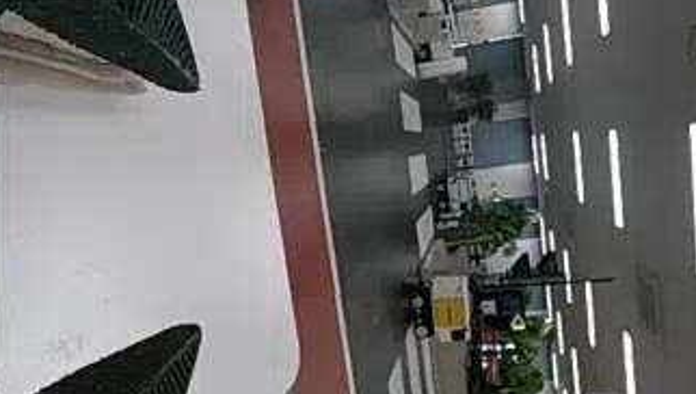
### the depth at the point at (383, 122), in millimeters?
5494 mm.

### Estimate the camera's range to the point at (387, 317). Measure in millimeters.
4623 mm.

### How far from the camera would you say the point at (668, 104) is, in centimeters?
396.5 cm.

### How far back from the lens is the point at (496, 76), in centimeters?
1083.5 cm.

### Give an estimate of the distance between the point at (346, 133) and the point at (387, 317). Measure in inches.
73.9 in.

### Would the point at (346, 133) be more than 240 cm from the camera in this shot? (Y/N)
Y.

